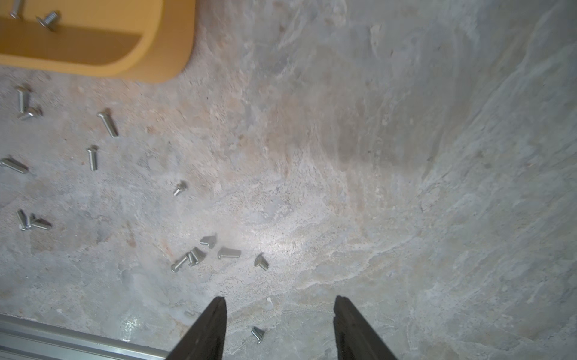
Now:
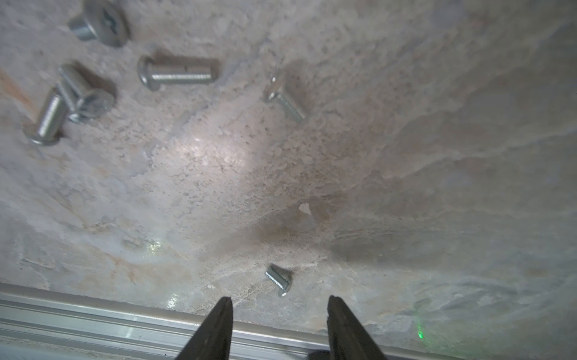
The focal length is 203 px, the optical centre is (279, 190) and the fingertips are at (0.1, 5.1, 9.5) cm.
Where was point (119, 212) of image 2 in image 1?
[189, 297]
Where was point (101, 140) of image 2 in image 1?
[193, 269]
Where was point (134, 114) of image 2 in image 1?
[209, 262]
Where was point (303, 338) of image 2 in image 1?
out of view
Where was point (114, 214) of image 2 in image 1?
[186, 298]
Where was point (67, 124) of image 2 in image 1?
[183, 263]
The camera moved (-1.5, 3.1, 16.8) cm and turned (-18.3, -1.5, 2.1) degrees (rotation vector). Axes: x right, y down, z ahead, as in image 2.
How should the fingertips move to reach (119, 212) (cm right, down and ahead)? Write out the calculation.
Same point in image 1: (189, 297)
Lens distortion: small
With the camera's turn undone = (189, 297) rotated by (18.3, 1.5, -2.1) degrees = (207, 226)
Shift in x = 207 − 119 = 88 px
Pixels from centre = 207 − 279 = -72 px
Depth = (focal length × move right − pixels from centre × move ahead) / shift = (203 × (-1.5) − (-72) × 16.8) / 88 = (-304.5 − (-1209.6)) / 88 = 905.1 / 88 = 10.3 cm
Right of the camera = (x − centre x) × depth / focal length = (119 − 279) × 10.3 / 203 = -8.1 cm
Down from the camera = (y − centre y) × depth / focal length = (212 − 190) × 10.3 / 203 = 1.1 cm
From the fingertips = (right, down, depth) − fingertips = (-8.1, 1.1, 10.3) − (0.1, 5.1, 9.5) = (-8.2, -4.0, 0.8) cm
Between the fingers? no
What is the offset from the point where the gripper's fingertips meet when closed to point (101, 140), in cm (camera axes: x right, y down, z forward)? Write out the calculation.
Same point in image 1: (193, 269)
Lens distortion: small
With the camera's turn undone = (193, 269) rotated by (18.3, 1.5, -2.1) degrees = (206, 203)
Shift in x = 206 − 101 = 105 px
Pixels from centre = 206 − 279 = -73 px
Depth = (focal length × move right − pixels from centre × move ahead) / shift = (203 × (-1.5) − (-73) × 16.8) / 105 = (-304.5 − (-1226.4)) / 105 = 921.9 / 105 = 8.8 cm
Right of the camera = (x − centre x) × depth / focal length = (101 − 279) × 8.8 / 203 = -7.7 cm
Down from the camera = (y − centre y) × depth / focal length = (140 − 190) × 8.8 / 203 = -2.2 cm
From the fingertips = (right, down, depth) − fingertips = (-7.7, -2.2, 8.8) − (0.1, 5.1, 9.5) = (-7.8, -7.3, -0.7) cm
Between the fingers? no
